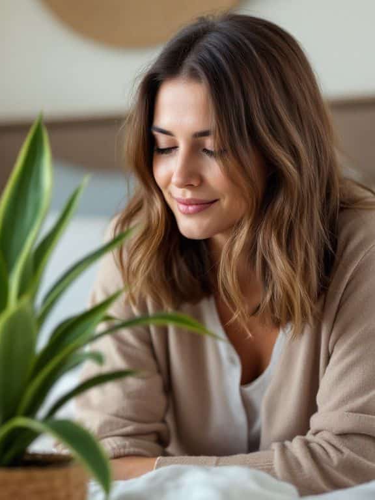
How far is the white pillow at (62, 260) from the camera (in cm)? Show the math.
Edge pixels: (77, 216), (41, 346)
Actual size ≈ 35.9 cm
Size in the image = √((77 - 41)² + (346 - 216)²) = 135 px
Focal length ≈ 890 px
Distance = focal length × actual size / size in the image = 890 × 35.9 / 135 = 236.7 cm
